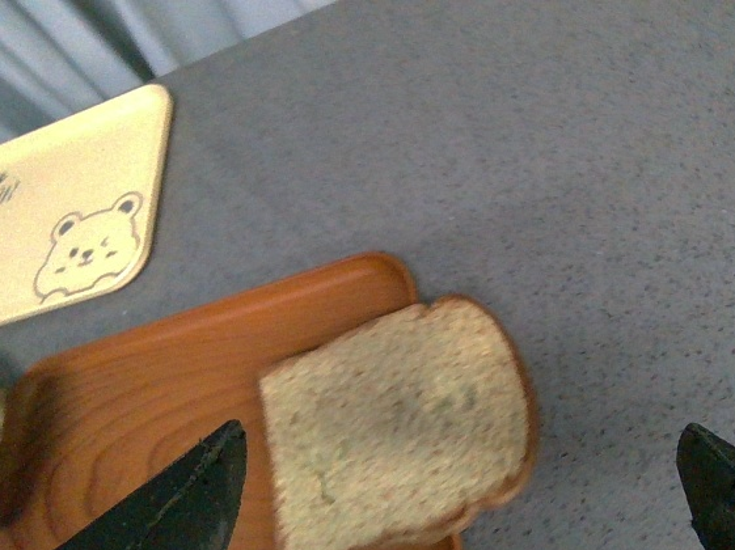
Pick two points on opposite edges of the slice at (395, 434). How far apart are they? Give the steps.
Actual span ≈ 11.3 cm
Edge pixels: (365, 325), (425, 541)
Span in the image = √((425 - 365)² + (541 - 325)²) = 224 px
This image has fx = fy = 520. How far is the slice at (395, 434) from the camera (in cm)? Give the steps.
Distance from the camera = focal length · actual span / span in the image = 520 · 11.3 / 224 = 26.2 cm
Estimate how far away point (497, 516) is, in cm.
25.5
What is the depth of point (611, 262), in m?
0.28
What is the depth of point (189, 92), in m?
0.48
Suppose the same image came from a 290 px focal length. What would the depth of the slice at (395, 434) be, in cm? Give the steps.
Distance from the camera = focal length · actual span / span in the image = 290 · 11.3 / 224 = 14.6 cm
